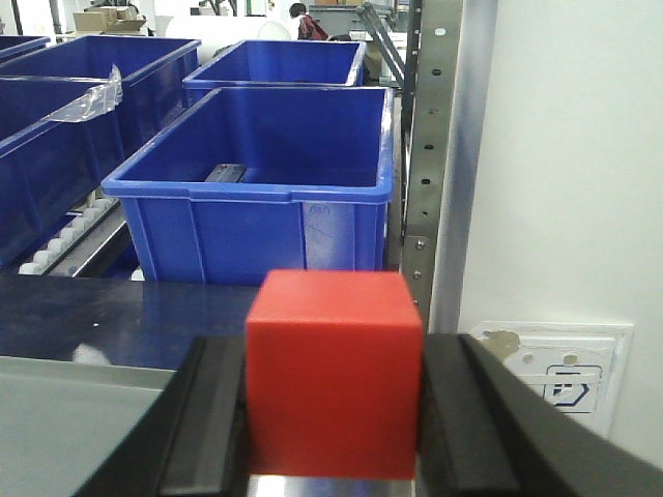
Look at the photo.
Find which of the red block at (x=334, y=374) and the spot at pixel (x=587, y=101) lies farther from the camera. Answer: The spot at pixel (x=587, y=101), by depth.
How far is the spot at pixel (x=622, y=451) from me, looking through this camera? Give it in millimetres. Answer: 74 mm or so.
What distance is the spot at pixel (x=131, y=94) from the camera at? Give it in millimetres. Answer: 1074 mm or so.
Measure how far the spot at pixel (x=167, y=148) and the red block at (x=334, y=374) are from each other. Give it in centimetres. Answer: Looks like 72.0 cm.
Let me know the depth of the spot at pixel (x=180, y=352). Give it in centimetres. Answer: 53.1 cm or so.
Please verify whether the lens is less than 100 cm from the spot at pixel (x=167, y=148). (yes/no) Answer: Yes.
